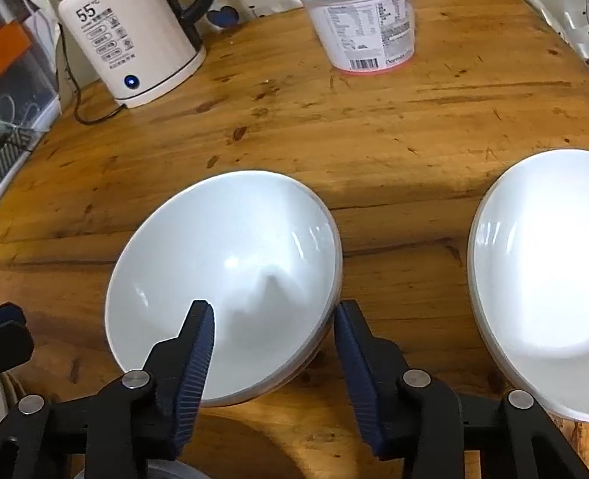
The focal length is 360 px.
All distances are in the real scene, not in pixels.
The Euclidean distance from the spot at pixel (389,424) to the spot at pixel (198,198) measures 14 centimeters.
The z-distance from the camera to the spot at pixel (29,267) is 30 centimeters.
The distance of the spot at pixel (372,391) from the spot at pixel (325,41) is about 30 centimeters.
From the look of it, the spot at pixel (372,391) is 8 centimeters from the camera.
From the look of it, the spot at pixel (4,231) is 36 centimeters from the camera.
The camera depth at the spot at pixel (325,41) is 29 centimeters.
